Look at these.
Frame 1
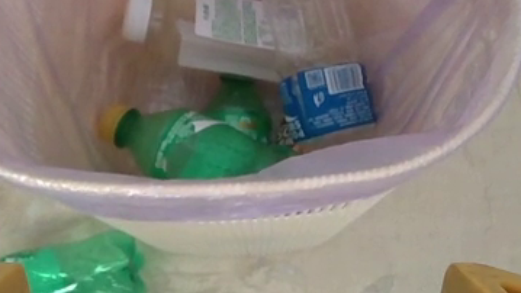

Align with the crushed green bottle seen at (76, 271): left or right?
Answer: left
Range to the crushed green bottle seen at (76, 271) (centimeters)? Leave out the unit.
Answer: 42.3
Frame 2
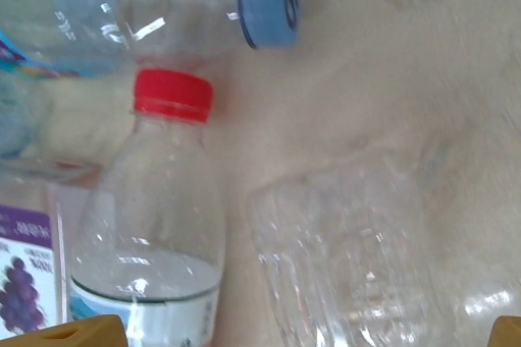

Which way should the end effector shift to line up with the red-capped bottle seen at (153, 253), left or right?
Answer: left
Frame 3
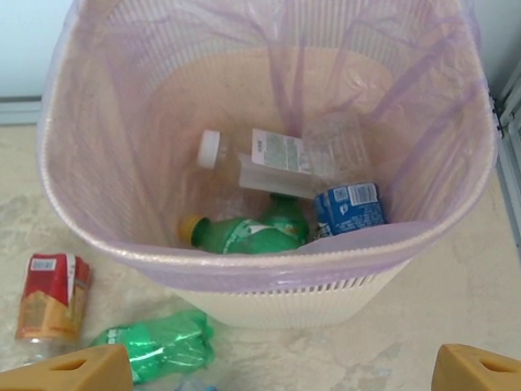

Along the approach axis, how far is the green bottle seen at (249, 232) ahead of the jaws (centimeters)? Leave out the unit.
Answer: 28.0
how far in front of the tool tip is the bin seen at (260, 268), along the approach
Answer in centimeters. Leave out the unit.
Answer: 10.0
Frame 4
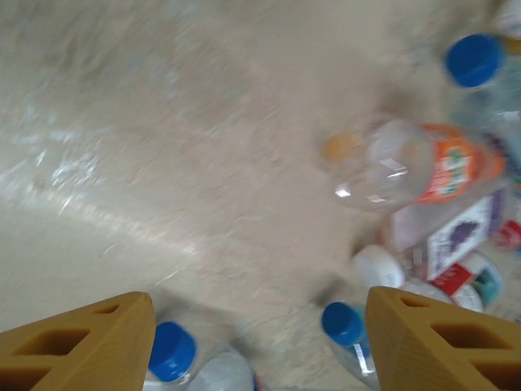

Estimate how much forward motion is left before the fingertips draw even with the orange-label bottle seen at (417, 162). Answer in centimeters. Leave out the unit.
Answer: 12.7
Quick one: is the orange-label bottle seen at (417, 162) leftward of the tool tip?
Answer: no
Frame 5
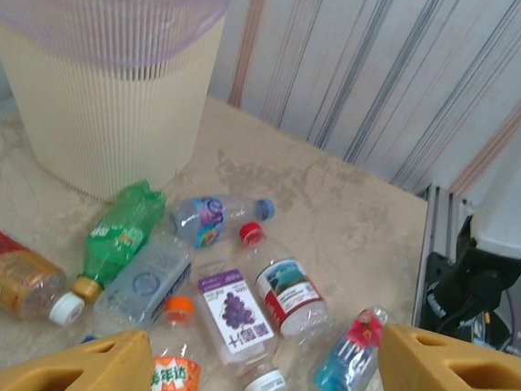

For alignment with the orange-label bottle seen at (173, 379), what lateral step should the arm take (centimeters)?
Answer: left 7.7
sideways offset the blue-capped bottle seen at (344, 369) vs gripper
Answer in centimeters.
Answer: right 8.7
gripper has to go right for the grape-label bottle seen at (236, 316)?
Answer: no
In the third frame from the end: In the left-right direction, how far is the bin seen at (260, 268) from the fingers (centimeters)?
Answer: left 1.1
